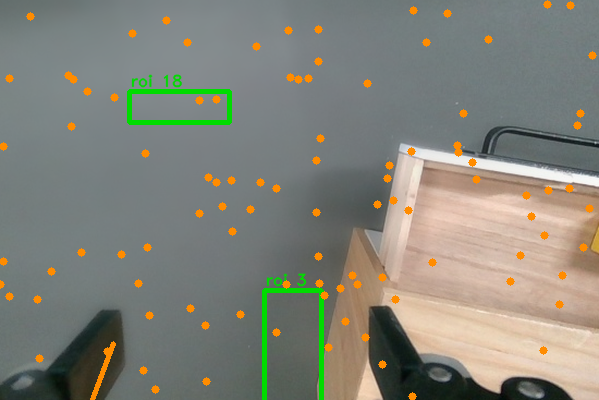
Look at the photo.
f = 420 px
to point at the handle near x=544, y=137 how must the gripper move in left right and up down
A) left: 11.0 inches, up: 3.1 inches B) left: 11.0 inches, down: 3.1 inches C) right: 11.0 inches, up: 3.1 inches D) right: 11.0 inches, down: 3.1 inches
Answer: C
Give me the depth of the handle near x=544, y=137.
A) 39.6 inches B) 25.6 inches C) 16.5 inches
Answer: C
